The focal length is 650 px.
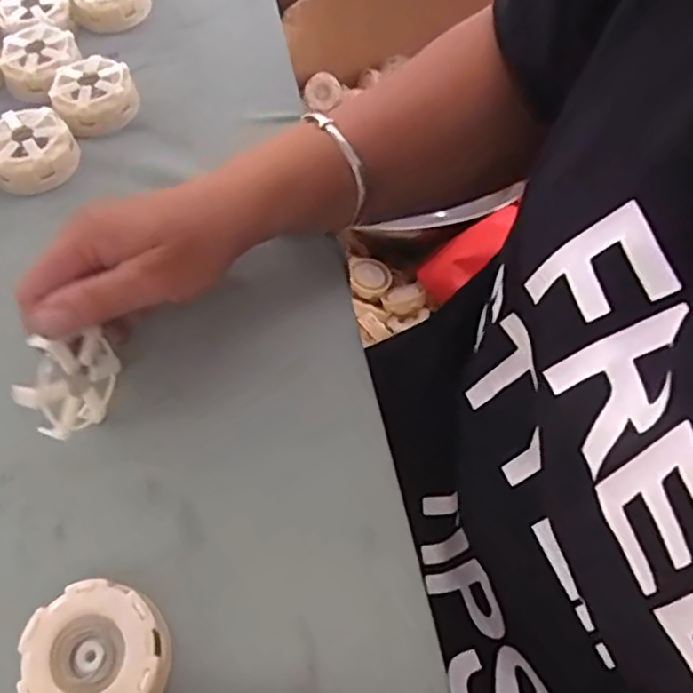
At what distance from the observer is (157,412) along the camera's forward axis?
13.46 inches

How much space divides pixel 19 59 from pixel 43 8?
0.195 feet

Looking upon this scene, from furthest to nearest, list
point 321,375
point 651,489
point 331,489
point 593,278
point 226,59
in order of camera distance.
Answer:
point 226,59 > point 321,375 > point 331,489 > point 593,278 > point 651,489

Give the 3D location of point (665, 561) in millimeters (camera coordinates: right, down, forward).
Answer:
(100, 69, 224)

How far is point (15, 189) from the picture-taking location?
413 mm

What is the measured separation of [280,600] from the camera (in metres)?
0.302

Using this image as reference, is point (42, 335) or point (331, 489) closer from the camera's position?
point (42, 335)

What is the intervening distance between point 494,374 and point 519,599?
112 mm

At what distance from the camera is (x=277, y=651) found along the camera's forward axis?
291 mm

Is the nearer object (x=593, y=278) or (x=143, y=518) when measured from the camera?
(x=593, y=278)

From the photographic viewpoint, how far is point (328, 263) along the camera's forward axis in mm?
390

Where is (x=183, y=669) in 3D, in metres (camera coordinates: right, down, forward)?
(-0.074, 0.145, 0.282)

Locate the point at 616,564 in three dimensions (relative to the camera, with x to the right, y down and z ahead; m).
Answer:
(0.095, 0.079, 0.250)

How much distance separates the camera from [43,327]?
29.2 cm

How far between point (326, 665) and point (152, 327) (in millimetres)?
197

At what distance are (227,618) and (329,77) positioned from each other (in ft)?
3.254

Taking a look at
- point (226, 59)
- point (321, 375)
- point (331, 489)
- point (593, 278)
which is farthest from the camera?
point (226, 59)

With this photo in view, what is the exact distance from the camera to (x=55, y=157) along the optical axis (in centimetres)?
41.5

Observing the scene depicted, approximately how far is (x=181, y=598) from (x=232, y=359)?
0.425 feet

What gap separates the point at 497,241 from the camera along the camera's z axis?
806 millimetres

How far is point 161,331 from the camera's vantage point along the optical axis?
14.18 inches

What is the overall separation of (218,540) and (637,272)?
21.5 centimetres

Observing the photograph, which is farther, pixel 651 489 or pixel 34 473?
pixel 34 473
